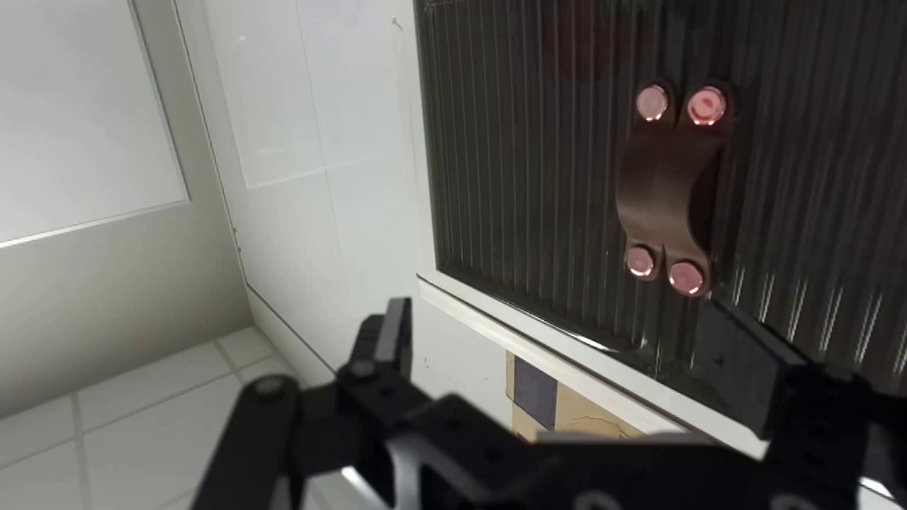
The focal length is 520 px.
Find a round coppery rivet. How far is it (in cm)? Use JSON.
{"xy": [706, 105], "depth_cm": 20.1}
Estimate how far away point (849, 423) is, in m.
0.093
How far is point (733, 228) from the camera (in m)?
0.217
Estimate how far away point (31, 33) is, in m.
1.581
